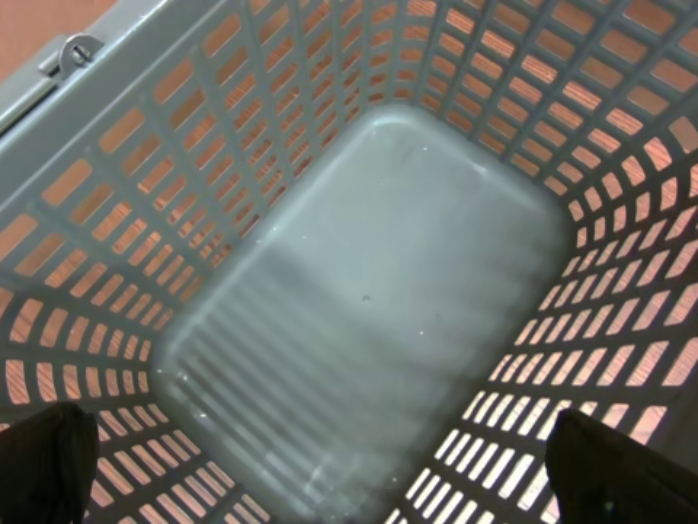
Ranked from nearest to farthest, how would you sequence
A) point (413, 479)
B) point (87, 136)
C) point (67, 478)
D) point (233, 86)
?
1. point (67, 478)
2. point (87, 136)
3. point (233, 86)
4. point (413, 479)

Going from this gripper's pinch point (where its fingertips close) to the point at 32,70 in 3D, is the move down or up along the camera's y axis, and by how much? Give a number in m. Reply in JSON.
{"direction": "up", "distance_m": 0.101}

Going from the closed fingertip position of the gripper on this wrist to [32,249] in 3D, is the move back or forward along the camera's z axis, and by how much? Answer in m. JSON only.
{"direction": "forward", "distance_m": 0.102}

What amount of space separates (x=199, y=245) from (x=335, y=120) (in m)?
0.145

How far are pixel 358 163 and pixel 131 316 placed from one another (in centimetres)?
22.0

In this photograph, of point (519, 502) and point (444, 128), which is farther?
point (444, 128)

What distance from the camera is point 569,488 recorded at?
0.091m

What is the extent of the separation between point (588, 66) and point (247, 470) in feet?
1.140

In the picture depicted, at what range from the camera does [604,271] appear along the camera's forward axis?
12.69 inches

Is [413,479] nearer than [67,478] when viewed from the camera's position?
No

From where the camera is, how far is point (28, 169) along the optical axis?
0.166 meters

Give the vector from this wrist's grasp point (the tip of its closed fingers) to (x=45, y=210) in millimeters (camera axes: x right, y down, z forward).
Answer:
(-119, -56, 93)

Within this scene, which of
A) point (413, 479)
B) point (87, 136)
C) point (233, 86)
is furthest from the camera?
point (413, 479)

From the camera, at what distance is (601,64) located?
28.2 cm

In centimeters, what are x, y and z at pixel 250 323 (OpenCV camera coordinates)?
(-7.8, 4.9, 36.8)

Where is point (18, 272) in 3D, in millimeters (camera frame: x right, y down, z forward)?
(-145, 5, 196)

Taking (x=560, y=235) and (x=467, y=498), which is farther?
(x=560, y=235)

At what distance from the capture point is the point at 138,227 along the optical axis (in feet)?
0.854

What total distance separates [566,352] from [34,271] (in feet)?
0.952

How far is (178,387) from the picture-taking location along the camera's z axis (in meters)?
0.352

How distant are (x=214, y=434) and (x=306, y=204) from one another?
19.5cm

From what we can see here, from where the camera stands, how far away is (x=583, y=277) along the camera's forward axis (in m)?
0.344

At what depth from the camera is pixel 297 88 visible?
295 millimetres

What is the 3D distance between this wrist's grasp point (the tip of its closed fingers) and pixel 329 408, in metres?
0.271

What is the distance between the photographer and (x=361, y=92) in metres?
0.375

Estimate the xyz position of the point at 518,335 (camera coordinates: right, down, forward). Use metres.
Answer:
(0.130, 0.057, 0.375)

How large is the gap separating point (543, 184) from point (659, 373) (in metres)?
0.222
